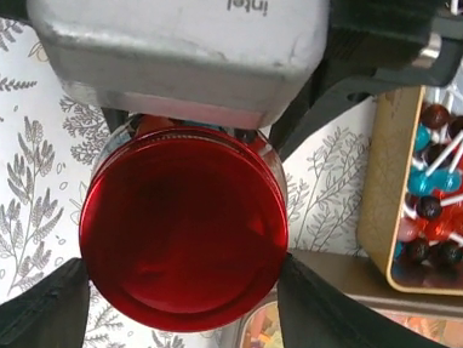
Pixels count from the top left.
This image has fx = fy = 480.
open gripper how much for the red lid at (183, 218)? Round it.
Around 6 centimeters.

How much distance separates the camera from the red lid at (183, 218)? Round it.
Around 14 centimeters.

